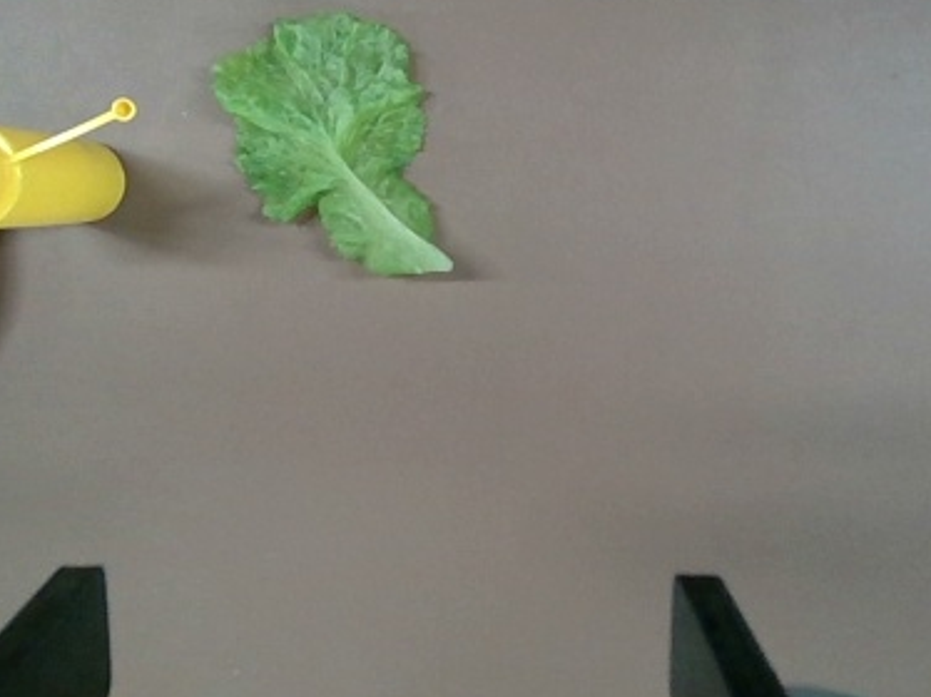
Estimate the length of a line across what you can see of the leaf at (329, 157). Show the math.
Real size ≈ 13.6 cm
Edge pixels: (306, 19), (346, 255)
Size in the image = √((346 − 306)² + (255 − 19)²) = 239 px
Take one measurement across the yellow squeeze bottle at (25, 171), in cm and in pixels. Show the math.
Real size ≈ 4.5 cm
Edge pixels: (19, 131), (34, 224)
Size in the image = √((34 − 19)² + (224 − 131)²) = 94 px
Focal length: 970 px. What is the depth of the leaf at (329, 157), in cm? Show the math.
Depth = focal length × real size ÷ size in the image = 970 × 13.6 ÷ 239 = 55.2 cm
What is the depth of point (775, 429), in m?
0.568
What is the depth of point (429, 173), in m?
0.563
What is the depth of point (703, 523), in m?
0.571
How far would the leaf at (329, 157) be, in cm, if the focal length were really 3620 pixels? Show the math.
Depth = focal length × real size ÷ size in the image = 3620 × 13.6 ÷ 239 = 206.0 cm
